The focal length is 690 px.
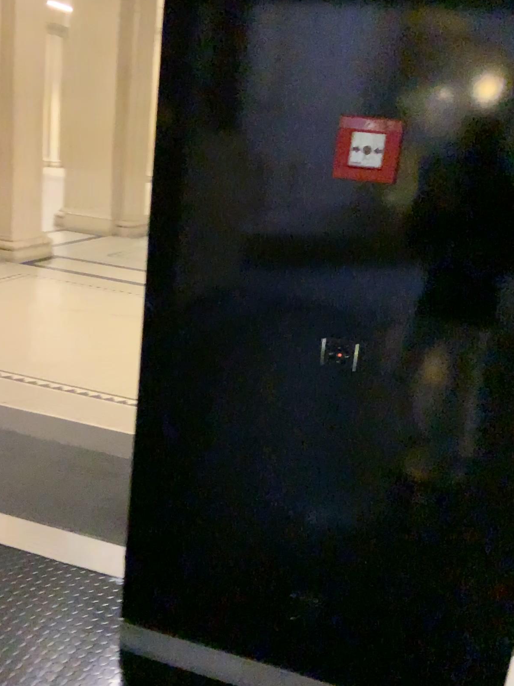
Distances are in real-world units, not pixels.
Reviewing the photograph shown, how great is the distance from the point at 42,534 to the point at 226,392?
1.12m

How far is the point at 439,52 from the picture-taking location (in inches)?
55.2

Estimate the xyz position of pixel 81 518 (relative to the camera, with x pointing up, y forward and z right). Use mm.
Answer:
(-653, 2572, -656)

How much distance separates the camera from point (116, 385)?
3.85m

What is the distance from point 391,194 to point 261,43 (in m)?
0.44

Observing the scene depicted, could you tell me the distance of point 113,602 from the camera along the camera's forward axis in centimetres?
218

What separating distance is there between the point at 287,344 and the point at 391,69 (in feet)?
2.15

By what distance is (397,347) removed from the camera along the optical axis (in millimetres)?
1583

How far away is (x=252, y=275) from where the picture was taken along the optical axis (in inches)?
64.6

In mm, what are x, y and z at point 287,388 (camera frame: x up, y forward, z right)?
(-112, 1690, 75)

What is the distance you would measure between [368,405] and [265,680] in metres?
0.85

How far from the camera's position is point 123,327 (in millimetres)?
4830

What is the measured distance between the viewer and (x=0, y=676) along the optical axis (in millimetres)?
1860

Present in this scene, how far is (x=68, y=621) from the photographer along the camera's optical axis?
2.07 m

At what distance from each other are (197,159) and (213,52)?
0.24 m

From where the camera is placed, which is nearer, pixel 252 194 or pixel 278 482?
pixel 252 194

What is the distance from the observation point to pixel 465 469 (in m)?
1.61

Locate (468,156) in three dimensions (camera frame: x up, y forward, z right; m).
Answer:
(0.39, 1.44, 0.44)

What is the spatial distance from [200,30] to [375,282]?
2.26ft
